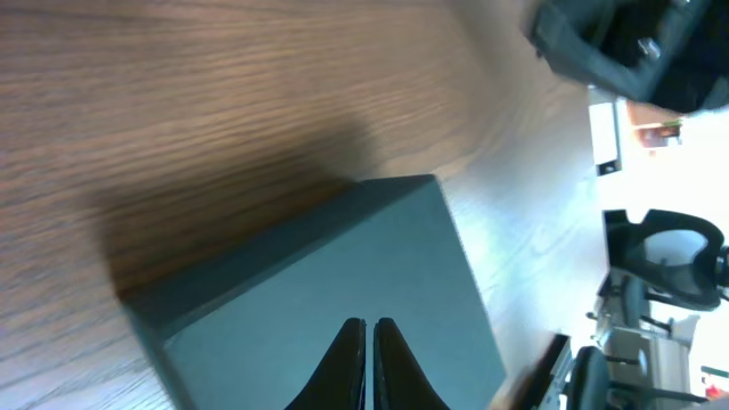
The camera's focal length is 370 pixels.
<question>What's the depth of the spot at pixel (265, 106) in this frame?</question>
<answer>0.270 metres</answer>
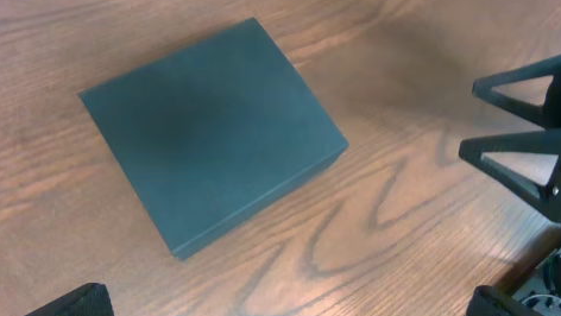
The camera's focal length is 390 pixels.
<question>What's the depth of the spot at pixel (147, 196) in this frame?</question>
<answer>0.345 metres</answer>
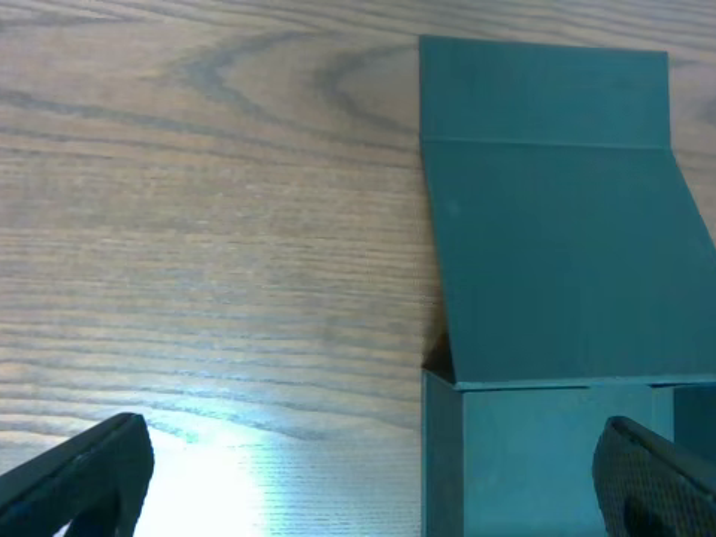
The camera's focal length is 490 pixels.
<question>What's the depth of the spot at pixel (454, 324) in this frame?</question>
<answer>0.281 metres</answer>
